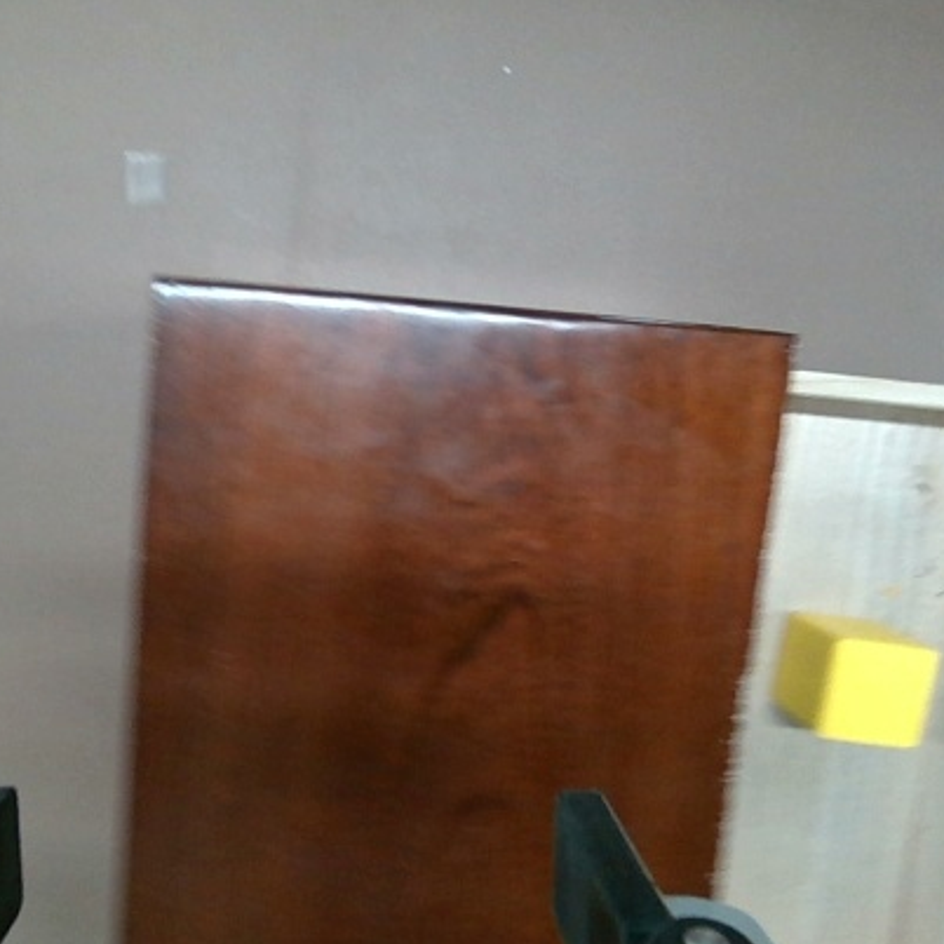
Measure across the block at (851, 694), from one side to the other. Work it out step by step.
Actual span ≈ 5.9 cm
Edges: (842, 740), (866, 620)
Span in pixels = √((866 - 842)² + (740 - 620)²) = 122 px
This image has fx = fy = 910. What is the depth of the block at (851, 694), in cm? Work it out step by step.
Distance from the camera = focal length · actual span / span in pixels = 910 · 5.9 / 122 = 44.0 cm
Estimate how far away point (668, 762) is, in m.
0.379
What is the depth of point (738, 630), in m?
0.372
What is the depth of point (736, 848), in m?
0.480
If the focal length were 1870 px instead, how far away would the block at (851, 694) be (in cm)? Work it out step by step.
Distance from the camera = focal length · actual span / span in pixels = 1870 · 5.9 / 122 = 90.4 cm
